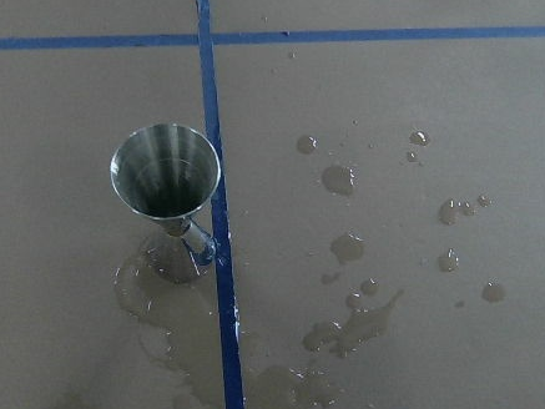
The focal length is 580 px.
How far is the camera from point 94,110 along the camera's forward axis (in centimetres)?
39.8

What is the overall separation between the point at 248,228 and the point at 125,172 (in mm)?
123

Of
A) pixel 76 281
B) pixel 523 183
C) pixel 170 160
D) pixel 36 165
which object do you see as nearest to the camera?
pixel 170 160

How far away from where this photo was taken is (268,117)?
408mm

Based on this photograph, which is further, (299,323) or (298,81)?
(298,81)

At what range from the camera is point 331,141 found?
405 millimetres

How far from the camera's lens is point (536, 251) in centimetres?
38.5

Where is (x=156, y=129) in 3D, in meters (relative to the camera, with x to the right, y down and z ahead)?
(-0.053, -0.035, 0.268)

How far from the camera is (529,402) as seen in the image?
346mm

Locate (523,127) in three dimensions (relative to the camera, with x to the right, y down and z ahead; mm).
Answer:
(185, -57, 422)

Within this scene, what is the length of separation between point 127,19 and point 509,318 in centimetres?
33.7

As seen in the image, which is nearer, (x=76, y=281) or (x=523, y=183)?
(x=76, y=281)

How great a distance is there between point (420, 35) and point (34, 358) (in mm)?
352

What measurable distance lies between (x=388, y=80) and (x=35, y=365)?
11.92 inches

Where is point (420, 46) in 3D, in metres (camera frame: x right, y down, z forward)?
(0.114, -0.121, 0.443)

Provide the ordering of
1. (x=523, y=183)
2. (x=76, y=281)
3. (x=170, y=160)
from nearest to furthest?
(x=170, y=160)
(x=76, y=281)
(x=523, y=183)

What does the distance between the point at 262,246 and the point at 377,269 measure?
7.5cm

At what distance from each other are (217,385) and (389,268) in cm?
13.0

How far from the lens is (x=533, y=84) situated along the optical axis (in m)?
0.44

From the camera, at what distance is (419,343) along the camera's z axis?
1.165 ft

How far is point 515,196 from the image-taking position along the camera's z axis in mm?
400

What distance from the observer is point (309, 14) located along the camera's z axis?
0.45 m

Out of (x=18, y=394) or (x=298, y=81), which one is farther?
(x=298, y=81)
